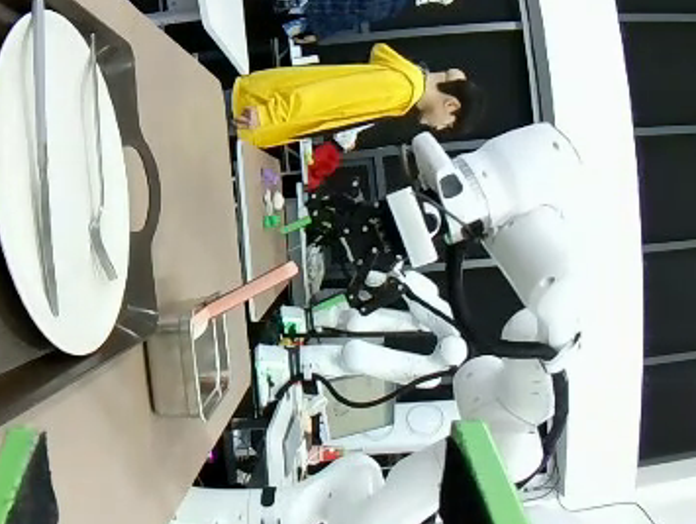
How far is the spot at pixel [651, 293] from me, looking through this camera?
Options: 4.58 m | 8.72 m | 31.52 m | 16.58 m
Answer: 4.58 m
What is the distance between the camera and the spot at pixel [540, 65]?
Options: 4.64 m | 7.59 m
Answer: 4.64 m
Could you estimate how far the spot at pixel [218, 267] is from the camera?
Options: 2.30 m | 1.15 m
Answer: 1.15 m
